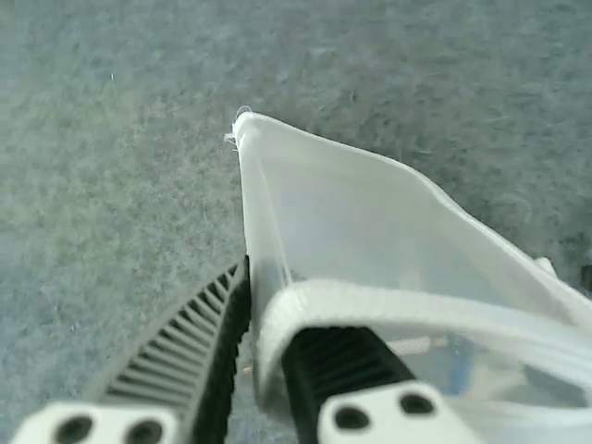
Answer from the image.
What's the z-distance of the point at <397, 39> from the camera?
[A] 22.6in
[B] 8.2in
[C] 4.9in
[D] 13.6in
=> [D]
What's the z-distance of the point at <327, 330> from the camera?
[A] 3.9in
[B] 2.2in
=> [A]
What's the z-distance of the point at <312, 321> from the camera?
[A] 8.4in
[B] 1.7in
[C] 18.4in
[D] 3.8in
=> [D]
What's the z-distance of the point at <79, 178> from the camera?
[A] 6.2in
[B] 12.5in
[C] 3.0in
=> [B]
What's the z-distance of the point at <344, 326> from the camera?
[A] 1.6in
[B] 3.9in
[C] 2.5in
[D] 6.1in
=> [B]
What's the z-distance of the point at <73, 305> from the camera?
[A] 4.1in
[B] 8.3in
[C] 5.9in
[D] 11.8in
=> [D]
